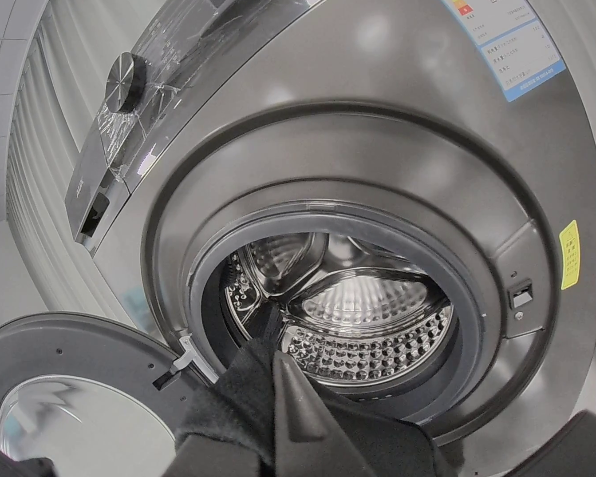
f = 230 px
| range to the surface at (432, 371) (mm) | 254 |
| depth to the surface at (199, 169) (mm) | 183 |
| the surface at (384, 300) or the surface at (185, 73) farther away | surface at (384, 300) |
| deeper of the surface at (332, 186) and the surface at (184, 347) | surface at (184, 347) |
